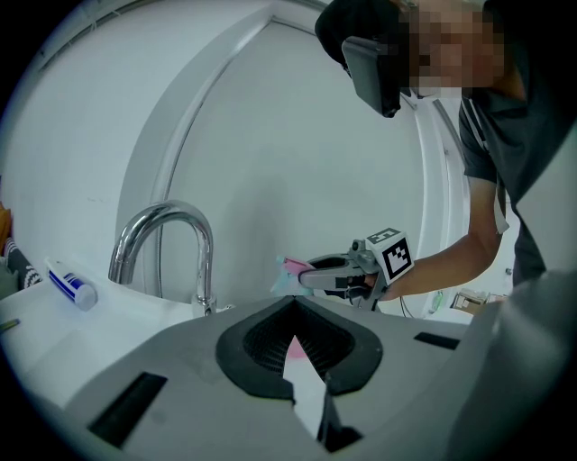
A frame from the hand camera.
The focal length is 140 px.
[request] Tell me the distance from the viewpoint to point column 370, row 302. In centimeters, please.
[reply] About 22.8 centimeters
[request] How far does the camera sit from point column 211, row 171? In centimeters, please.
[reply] About 39.9 centimeters
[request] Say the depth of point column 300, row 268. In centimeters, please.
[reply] About 23.3 centimeters
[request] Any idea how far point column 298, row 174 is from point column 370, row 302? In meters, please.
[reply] About 0.458 meters
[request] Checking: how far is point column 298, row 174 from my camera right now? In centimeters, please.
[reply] About 48.8 centimeters
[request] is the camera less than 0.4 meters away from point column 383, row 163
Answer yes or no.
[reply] No
